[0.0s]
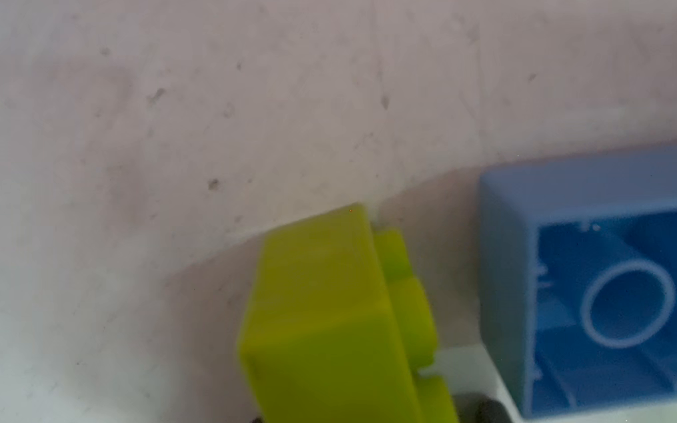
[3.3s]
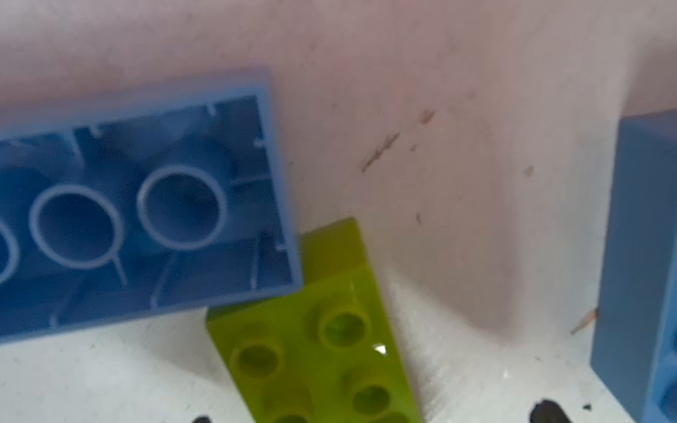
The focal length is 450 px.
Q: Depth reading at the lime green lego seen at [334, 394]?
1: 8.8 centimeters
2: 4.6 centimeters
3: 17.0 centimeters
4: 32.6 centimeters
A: 1
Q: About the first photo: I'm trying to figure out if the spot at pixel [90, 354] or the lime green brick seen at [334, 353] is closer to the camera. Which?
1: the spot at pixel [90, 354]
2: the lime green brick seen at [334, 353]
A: 2
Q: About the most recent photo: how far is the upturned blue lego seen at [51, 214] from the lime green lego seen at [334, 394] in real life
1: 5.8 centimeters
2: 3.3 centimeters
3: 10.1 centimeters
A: 1
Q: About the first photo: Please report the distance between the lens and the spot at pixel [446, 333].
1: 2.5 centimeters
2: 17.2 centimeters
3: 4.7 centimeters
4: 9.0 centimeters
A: 4
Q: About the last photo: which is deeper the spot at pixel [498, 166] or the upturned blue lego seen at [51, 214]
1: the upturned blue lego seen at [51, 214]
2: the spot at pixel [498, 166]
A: 2
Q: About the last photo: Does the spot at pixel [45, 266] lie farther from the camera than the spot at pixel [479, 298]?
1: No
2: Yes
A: 1
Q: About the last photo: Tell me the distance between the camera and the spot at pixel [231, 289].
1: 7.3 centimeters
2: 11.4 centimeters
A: 1
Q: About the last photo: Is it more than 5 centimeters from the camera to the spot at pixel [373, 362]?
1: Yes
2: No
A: 1
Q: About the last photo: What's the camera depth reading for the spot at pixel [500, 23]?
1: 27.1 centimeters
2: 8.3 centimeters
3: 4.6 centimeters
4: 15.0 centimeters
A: 2
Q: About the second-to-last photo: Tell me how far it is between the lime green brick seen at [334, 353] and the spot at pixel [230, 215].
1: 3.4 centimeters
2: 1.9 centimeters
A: 1
